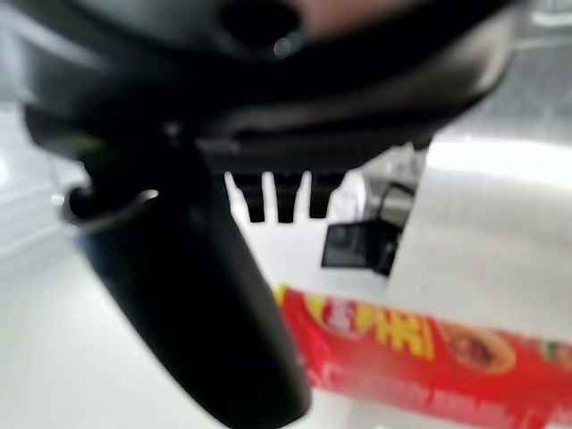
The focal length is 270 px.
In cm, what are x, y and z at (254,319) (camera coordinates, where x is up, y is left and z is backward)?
(-2.2, 0.7, -6.2)

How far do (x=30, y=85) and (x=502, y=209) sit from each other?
1.559 feet

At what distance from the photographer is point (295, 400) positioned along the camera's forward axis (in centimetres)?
7.1

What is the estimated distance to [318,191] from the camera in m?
0.14

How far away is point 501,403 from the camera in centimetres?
15.3

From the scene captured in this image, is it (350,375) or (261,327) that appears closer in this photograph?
(261,327)

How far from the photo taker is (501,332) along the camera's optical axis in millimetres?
168

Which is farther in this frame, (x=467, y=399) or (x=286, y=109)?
(x=467, y=399)

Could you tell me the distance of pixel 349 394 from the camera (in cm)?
17.1

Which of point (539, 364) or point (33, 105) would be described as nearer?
point (33, 105)

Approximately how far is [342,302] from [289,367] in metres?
0.12

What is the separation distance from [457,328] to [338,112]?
0.577 feet

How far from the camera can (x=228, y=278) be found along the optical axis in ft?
0.19

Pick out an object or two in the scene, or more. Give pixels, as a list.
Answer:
- red can (430,351)

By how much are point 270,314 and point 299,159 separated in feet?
0.13

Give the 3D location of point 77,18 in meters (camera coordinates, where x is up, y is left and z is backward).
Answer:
(0.031, 0.032, -0.040)

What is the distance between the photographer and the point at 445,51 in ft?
0.15

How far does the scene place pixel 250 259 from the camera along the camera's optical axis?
0.209 feet
